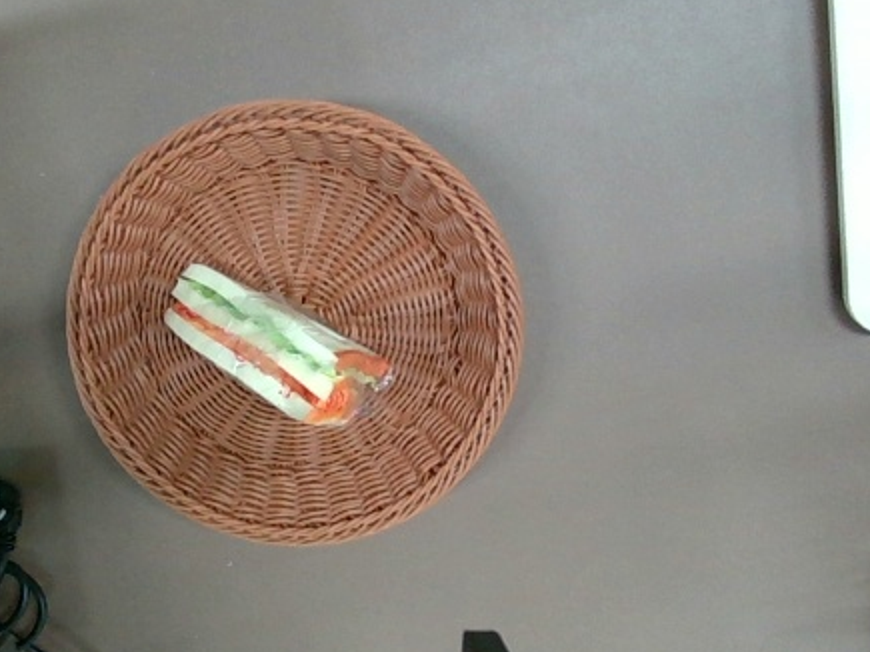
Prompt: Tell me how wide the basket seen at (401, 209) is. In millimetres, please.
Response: Roughly 291 millimetres.

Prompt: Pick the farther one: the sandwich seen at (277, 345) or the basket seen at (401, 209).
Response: The basket.

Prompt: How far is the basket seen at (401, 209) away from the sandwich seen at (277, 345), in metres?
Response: Roughly 0.140 metres.

